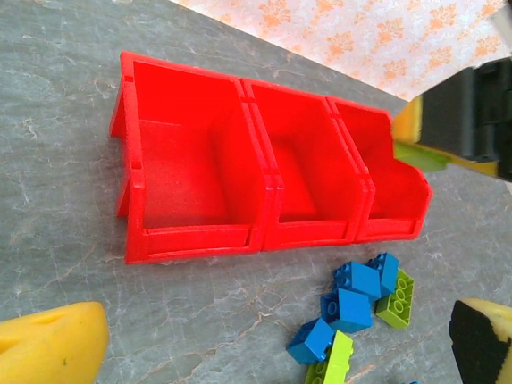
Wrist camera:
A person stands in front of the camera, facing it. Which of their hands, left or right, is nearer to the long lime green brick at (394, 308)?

left

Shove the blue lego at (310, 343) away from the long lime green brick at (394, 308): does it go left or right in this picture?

left

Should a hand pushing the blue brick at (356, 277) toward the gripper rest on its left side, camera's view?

no

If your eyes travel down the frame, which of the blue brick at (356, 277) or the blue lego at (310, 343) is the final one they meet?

the blue lego

